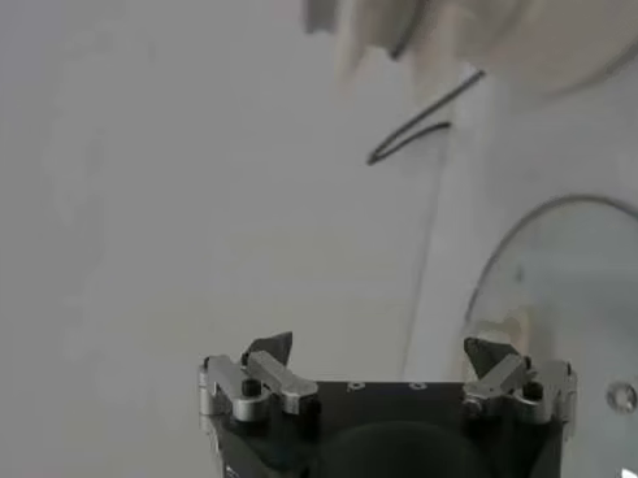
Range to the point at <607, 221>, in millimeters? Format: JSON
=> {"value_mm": 264}
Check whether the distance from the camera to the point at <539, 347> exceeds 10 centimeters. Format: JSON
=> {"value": true}
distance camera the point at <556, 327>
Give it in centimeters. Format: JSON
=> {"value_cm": 29.6}
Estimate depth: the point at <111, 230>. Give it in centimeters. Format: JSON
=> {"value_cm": 56.5}
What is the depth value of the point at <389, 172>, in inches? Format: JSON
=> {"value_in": 24.2}
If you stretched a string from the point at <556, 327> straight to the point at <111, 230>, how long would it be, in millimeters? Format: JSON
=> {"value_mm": 518}
